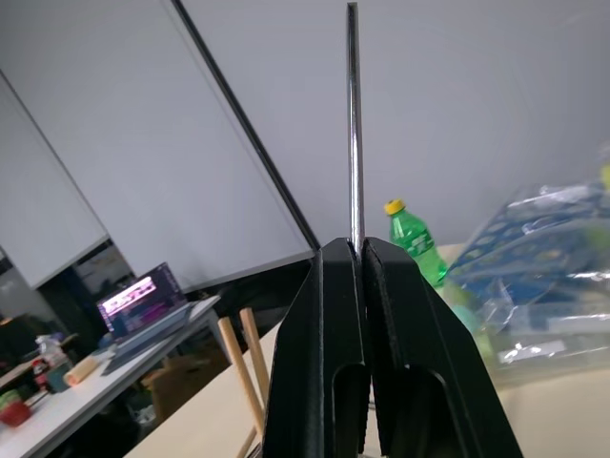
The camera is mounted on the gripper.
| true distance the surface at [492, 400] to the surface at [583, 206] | 453 millimetres |
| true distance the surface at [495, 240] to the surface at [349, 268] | 419 millimetres |
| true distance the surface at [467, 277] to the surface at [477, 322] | 48 millimetres |
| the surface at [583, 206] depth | 410 millimetres |
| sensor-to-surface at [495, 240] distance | 436 millimetres |
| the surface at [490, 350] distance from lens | 371 millimetres |
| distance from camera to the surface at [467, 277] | 406 millimetres |
